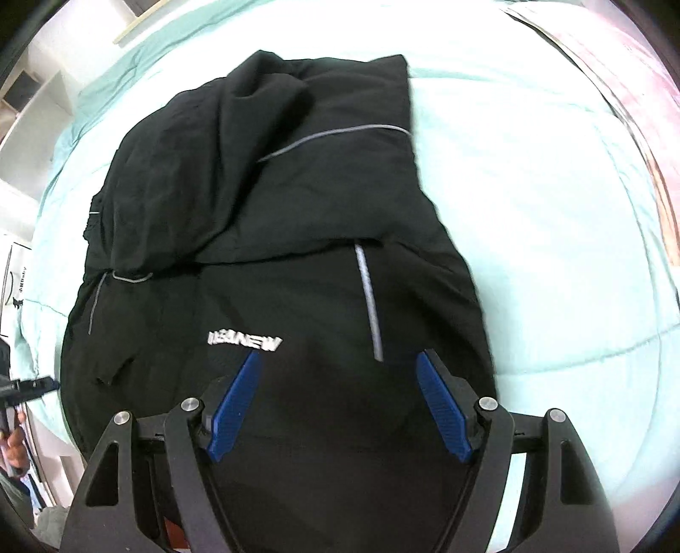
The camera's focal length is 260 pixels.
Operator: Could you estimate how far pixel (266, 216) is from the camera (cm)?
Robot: 18.8 centimeters
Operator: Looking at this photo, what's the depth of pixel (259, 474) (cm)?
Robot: 13.9 centimeters
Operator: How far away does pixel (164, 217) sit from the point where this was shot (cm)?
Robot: 18.7 centimeters
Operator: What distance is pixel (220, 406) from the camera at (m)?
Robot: 0.071 meters
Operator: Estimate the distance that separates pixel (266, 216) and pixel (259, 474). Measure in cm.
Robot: 18.7 centimeters
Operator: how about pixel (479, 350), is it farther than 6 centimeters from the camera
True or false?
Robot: true
